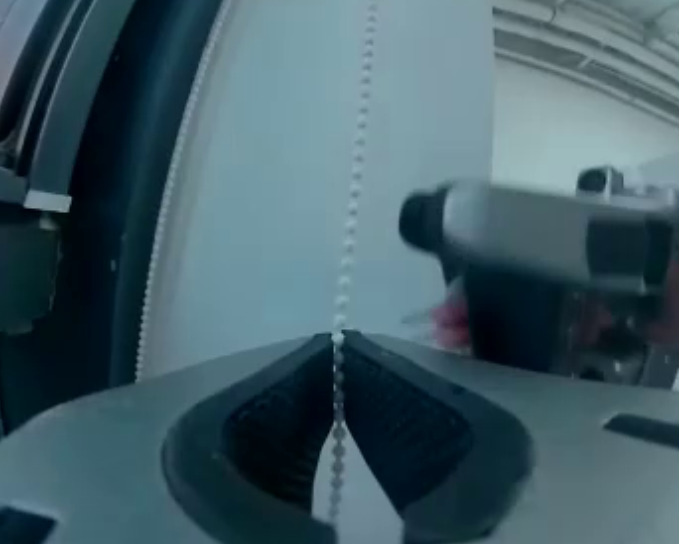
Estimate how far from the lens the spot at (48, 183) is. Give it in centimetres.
Approximately 12.0 centimetres.

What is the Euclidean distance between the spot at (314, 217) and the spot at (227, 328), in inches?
Around 3.8 inches.

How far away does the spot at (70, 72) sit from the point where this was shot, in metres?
Roughly 0.105 metres.

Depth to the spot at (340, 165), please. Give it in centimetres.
18.5 centimetres, roughly.

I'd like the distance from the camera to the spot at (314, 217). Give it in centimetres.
Roughly 19.0 centimetres.

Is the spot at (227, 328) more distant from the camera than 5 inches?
Yes

